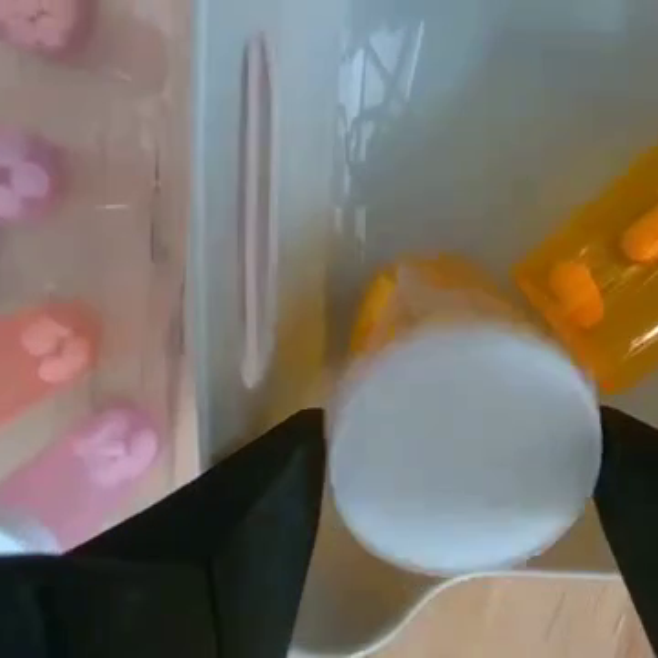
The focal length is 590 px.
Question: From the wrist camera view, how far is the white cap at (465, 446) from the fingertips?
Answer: Approximately 2.1 cm.

